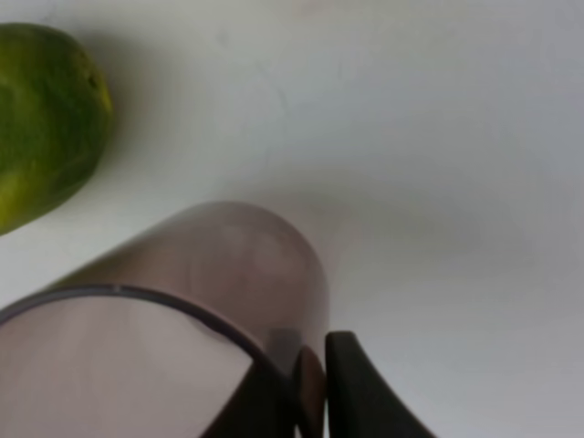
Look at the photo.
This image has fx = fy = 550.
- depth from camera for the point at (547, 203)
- 17.1 cm
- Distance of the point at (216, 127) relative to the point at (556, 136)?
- 10.6 cm
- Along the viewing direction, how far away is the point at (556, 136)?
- 16.7 cm
